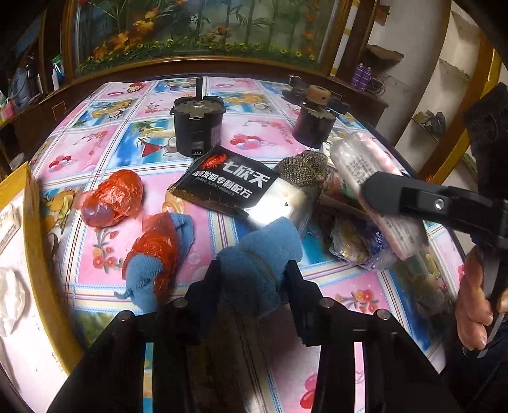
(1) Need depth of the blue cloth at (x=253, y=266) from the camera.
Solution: 109 mm
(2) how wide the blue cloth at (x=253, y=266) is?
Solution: 58 mm
